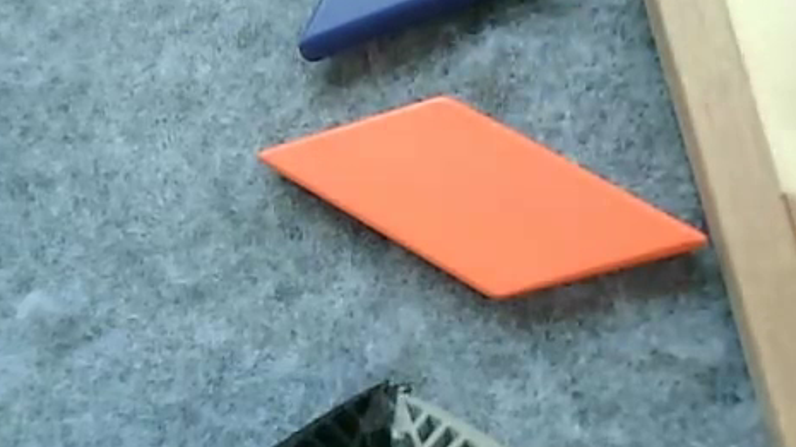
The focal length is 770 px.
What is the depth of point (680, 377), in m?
0.126
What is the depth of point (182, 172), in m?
0.142
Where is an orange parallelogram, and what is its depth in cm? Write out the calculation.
Location: (432, 173)
Endpoints: (444, 270), (518, 134)
Apparent size = sqrt((518 - 444)^2 + (270 - 134)^2) = 155 px
Physical size ≈ 2.5 cm
Distance from the camera = focal length * physical size / apparent size = 770 * 2.5 / 155 = 12.4 cm
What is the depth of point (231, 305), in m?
0.139
